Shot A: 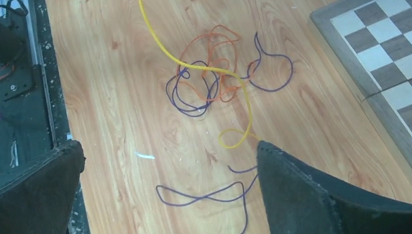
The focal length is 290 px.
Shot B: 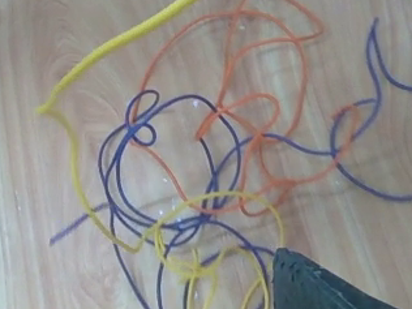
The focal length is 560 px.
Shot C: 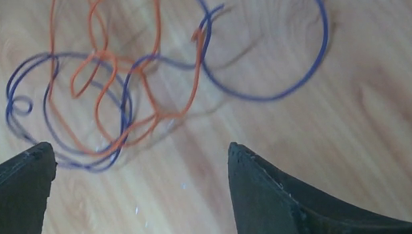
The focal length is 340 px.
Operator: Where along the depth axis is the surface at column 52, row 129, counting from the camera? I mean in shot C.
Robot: The camera is 24.3 cm from the surface at column 52, row 129.
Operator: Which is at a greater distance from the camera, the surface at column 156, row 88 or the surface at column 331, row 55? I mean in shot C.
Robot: Probably the surface at column 156, row 88.
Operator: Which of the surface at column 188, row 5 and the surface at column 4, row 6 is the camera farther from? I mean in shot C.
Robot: the surface at column 4, row 6
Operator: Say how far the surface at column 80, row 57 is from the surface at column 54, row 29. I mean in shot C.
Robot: Around 3.2 cm, point to point.
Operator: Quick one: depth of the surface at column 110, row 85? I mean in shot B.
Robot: It's about 33.8 cm away.
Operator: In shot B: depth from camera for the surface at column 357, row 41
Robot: 31.8 cm or so.
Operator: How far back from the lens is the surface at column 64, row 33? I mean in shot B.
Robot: It's about 35.6 cm away.
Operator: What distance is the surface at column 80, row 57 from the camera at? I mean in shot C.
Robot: Somewhere near 22.4 cm.
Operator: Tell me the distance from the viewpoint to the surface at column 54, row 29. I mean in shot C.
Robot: Maybe 23.1 cm.
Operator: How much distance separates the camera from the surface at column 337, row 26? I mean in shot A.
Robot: I'd say 41.4 cm.
